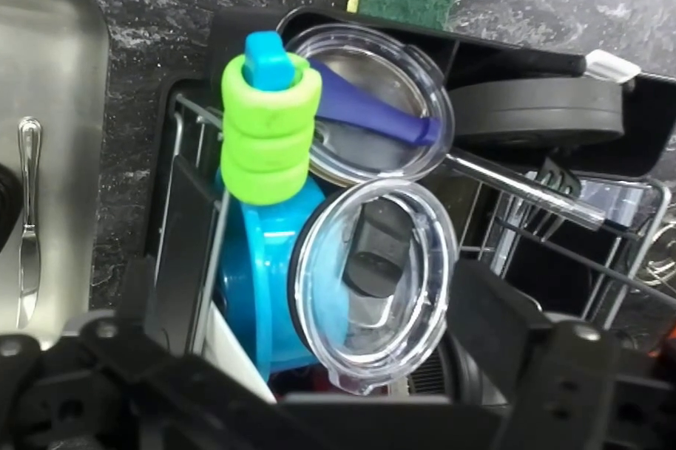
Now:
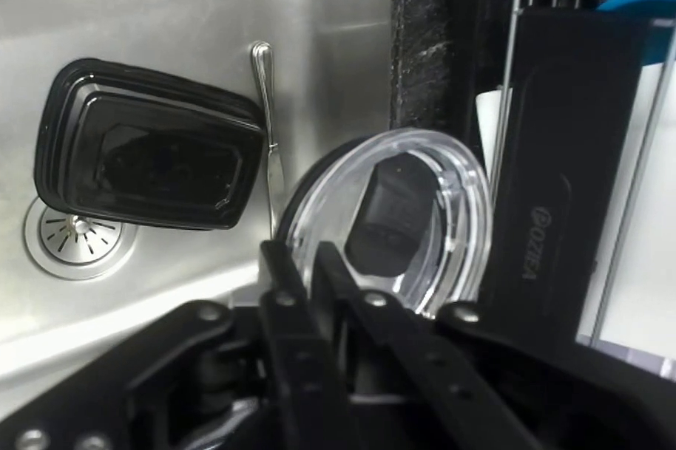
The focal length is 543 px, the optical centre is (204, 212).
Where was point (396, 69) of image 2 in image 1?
[98, 181]
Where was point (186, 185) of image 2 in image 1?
out of view
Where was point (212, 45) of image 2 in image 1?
out of view
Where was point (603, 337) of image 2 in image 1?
out of view
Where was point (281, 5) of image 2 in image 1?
[58, 89]
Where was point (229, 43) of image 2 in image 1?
out of view
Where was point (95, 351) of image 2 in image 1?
out of view
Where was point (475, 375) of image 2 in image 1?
on the gripper
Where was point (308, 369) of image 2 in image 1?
on the gripper
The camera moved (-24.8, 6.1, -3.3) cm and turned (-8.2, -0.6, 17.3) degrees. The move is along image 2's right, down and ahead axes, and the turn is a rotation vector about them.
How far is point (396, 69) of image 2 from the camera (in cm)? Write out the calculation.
Match in image 1: (98, 181)
Lens distortion: small
Without the rotation = (98, 181) rotated by (8.2, 0.6, -17.3) degrees = (86, 136)
Disparity in x = 86 - 396 = -310 px
Pixels from centre = 86 - 204 = -118 px
Depth = (focal length × move right - pixels from centre × move ahead) / disparity = (543 × (-24.8) - (-118) × (-3.3)) / (-310) = (-13466.4 - 389.4) / (-310) = -13855.8 / (-310) = 44.7 cm
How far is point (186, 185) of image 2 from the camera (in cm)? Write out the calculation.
Match in image 1: out of view, so can't triangulate
Depth by eye ≈ 52.6 cm
